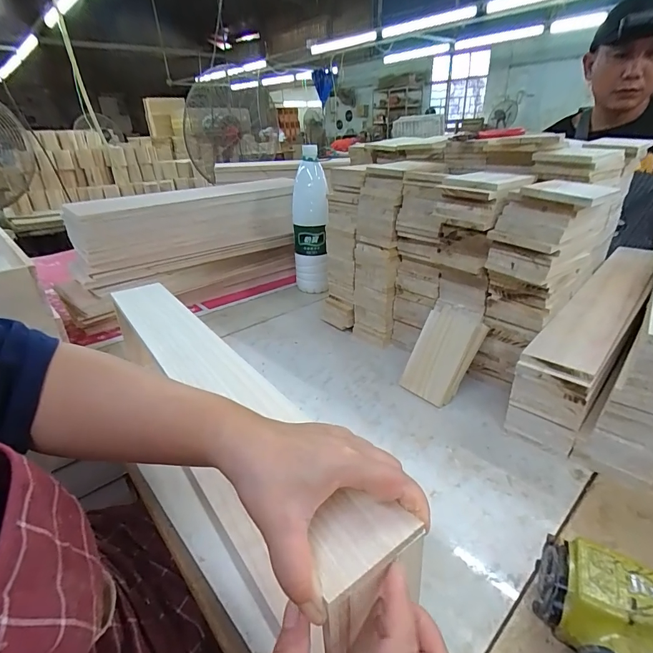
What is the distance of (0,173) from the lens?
6.858 feet

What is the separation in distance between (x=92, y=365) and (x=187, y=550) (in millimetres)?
215

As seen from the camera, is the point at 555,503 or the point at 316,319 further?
the point at 316,319

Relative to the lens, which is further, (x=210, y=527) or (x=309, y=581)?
(x=210, y=527)

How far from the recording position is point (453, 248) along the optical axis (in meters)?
0.53

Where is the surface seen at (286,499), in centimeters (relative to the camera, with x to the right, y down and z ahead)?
(-2.2, 9.8, 21.8)

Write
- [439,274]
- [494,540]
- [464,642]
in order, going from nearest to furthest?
[464,642]
[494,540]
[439,274]

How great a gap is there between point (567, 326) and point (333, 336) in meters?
0.39

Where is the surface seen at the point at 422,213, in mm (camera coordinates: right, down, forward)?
(138, -162, 549)

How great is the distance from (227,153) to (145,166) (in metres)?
0.61

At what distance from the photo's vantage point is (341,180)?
641 mm

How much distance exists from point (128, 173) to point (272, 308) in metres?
2.06

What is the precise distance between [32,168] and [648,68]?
2516mm

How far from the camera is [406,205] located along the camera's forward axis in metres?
0.57

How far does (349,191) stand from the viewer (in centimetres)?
63.7

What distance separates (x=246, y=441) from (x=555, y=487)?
36.2cm

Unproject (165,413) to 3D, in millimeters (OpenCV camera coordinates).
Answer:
(-105, 57, 250)

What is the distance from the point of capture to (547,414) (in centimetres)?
43.9

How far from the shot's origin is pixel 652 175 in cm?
92.6

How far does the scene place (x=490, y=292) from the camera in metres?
0.52

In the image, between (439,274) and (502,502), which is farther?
(439,274)

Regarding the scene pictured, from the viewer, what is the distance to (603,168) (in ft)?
1.62

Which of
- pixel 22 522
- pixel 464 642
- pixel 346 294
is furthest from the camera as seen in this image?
pixel 346 294
